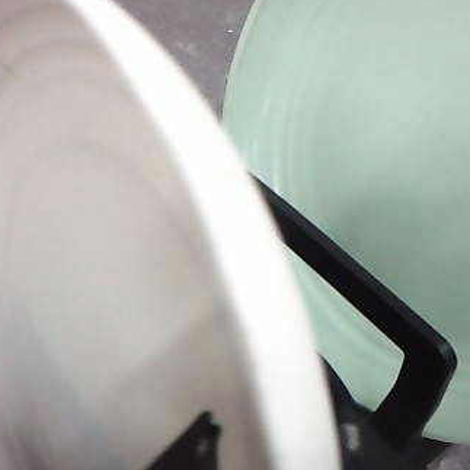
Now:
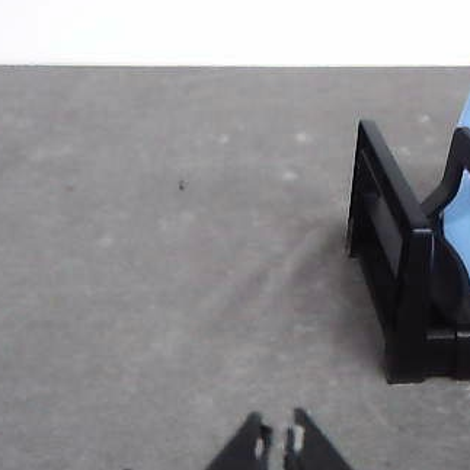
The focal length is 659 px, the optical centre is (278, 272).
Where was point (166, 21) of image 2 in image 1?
out of view
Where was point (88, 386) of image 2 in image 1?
out of view
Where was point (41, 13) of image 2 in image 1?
out of view
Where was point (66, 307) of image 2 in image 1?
out of view
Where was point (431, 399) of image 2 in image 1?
out of view
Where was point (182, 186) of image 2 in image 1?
out of view
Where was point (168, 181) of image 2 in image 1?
out of view
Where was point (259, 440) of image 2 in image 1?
on the gripper
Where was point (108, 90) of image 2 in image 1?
out of view
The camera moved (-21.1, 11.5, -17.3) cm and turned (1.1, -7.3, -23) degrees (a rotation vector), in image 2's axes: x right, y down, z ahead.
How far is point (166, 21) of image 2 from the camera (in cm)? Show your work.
In image 1: out of view, so can't triangulate
Depth by eye ≈ 67.1 cm
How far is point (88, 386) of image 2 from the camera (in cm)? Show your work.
In image 1: out of view, so can't triangulate
Depth by eye ≈ 30.9 cm
